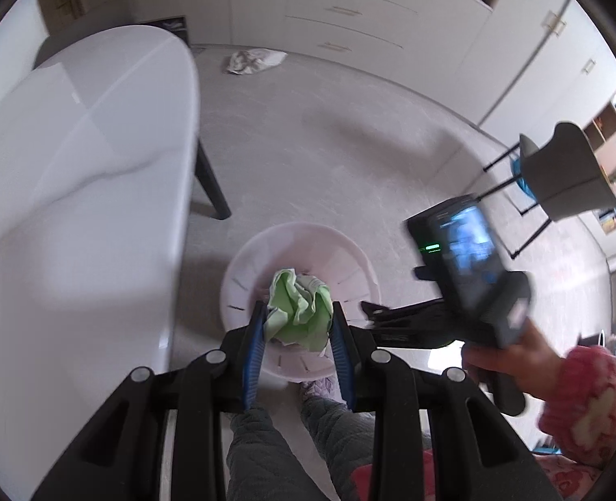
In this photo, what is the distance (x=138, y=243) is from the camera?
0.145 meters

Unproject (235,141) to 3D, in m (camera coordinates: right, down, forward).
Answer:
(-0.340, -0.520, 1.080)

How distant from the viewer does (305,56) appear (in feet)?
4.599

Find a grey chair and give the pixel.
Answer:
(561, 178)

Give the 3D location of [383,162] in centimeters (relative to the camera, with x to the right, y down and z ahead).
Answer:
(38.1, -43.5, 116.1)

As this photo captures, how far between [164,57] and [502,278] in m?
0.449

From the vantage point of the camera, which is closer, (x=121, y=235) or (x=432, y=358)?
(x=121, y=235)

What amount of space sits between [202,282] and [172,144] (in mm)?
771

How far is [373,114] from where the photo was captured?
1280mm

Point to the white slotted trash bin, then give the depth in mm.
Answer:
[358,267], 436 mm

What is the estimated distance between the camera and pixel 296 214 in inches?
39.39

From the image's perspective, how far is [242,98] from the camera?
3.893 ft

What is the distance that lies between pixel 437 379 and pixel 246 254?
0.363m

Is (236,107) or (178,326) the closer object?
(178,326)

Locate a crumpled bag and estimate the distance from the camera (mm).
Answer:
[252,62], 1235 mm

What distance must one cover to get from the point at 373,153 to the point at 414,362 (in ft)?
3.255

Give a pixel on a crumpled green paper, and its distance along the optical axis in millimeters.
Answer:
(299, 308), 102 millimeters

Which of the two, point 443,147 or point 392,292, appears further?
point 443,147

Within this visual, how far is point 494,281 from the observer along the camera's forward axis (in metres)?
0.150

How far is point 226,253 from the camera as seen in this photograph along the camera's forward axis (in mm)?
911

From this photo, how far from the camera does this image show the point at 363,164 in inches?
44.67

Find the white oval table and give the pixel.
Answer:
[78, 170]
